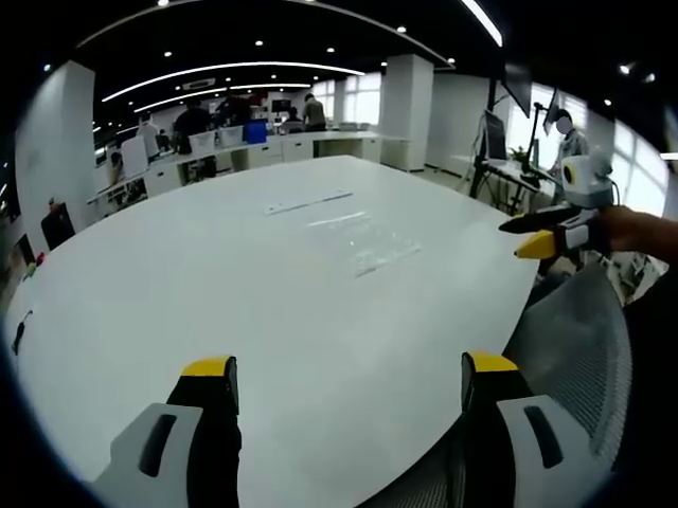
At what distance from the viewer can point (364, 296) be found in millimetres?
336

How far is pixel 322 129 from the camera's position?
3940 mm

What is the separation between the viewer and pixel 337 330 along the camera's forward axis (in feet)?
0.93

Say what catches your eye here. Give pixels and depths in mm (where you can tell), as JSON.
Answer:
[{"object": "clear resealable bag", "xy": [366, 241]}, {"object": "white desk", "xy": [212, 275], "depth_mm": 355}, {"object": "mesh chair", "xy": [577, 339]}]

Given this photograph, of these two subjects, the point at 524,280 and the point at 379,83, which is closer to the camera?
the point at 524,280

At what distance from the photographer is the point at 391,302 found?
32.9 centimetres

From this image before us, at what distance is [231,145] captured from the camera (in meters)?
2.15

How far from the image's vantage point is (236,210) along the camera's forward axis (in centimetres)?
58.7

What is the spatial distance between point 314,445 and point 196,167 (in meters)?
4.29

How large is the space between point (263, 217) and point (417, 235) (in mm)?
386

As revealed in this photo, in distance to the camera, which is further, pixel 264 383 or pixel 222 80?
pixel 222 80

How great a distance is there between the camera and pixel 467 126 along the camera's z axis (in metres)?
3.71

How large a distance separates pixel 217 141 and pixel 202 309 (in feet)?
8.64

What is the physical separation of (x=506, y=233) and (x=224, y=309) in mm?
737

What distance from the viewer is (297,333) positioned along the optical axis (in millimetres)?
274

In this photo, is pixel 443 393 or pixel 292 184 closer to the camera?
pixel 443 393

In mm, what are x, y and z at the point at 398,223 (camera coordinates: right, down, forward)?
(133, -80, 548)

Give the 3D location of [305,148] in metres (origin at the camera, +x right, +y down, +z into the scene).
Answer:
(-0.499, -1.344, 2.571)
